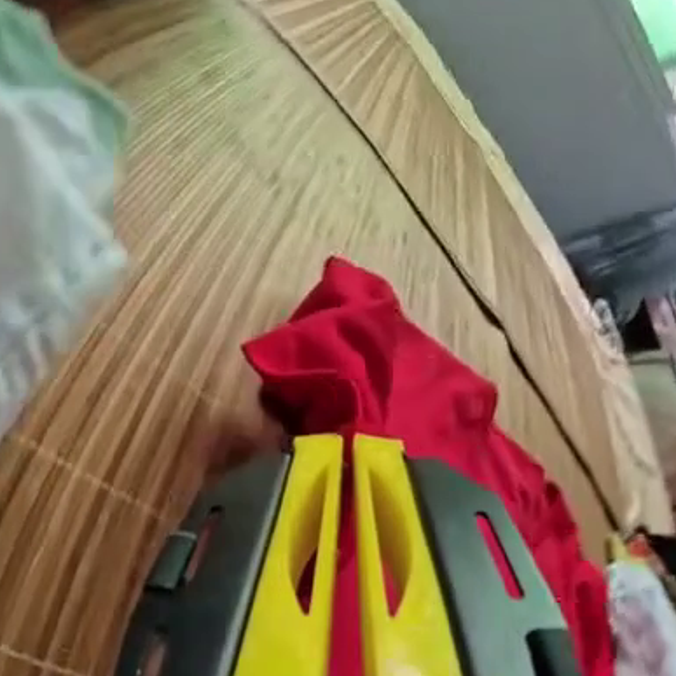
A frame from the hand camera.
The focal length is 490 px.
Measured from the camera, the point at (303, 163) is 38.9 cm away.
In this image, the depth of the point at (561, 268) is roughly 140.3 cm.
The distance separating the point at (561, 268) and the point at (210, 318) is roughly 138.4 cm.
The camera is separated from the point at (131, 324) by 20.9 cm.
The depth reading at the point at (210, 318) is 24.7 cm.
